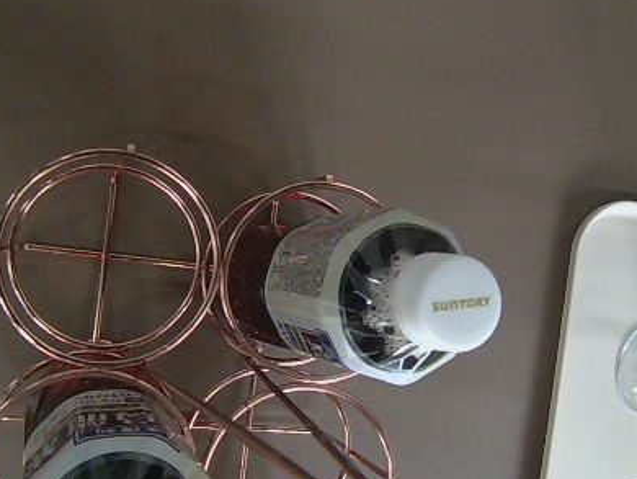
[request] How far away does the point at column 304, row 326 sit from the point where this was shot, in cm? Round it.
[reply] 31
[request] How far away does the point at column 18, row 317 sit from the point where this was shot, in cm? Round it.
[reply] 40
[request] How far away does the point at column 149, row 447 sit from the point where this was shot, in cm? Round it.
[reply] 27
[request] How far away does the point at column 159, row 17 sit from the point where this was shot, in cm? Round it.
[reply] 41
